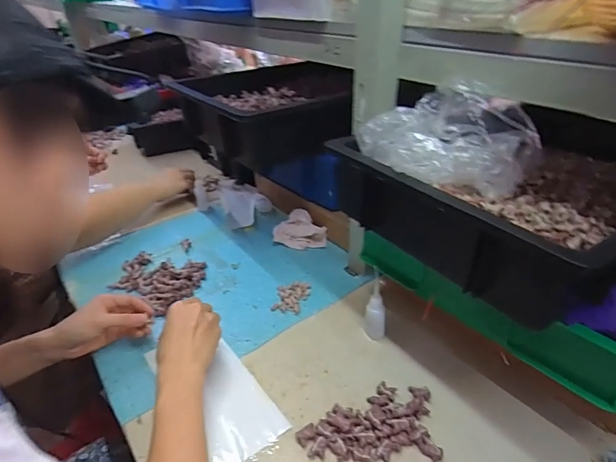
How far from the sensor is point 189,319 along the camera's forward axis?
469mm

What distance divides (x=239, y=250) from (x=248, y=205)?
0.156 metres

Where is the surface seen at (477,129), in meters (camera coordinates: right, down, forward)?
(0.179, -0.105, 0.441)

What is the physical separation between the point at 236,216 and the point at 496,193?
0.534 metres

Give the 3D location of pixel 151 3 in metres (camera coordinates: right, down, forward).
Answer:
(-0.375, -0.542, 1.019)

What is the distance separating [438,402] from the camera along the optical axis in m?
0.462

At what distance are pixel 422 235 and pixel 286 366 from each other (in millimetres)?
251

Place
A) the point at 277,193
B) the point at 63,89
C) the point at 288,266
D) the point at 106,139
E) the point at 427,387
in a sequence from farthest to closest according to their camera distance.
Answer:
the point at 106,139 > the point at 277,193 > the point at 288,266 > the point at 427,387 > the point at 63,89

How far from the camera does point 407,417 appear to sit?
437 mm

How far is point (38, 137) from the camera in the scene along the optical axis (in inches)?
13.68

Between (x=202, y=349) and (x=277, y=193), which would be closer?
(x=202, y=349)

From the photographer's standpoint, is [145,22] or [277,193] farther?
[145,22]

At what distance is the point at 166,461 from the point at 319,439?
0.170 meters

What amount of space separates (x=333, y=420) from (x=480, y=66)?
1.353 ft

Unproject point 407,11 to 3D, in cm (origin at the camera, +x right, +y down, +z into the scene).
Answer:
(11.8, -25.8, 50.6)

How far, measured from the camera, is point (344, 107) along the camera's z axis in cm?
60.9

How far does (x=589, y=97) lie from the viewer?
38.4cm

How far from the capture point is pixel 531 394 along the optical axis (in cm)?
50.7

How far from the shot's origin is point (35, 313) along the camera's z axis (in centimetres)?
80.7

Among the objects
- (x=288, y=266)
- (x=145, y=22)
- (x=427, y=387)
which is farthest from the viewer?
(x=145, y=22)

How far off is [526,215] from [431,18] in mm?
245

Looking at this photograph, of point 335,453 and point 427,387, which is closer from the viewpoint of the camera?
point 335,453

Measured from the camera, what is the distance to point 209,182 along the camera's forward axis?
1012 mm
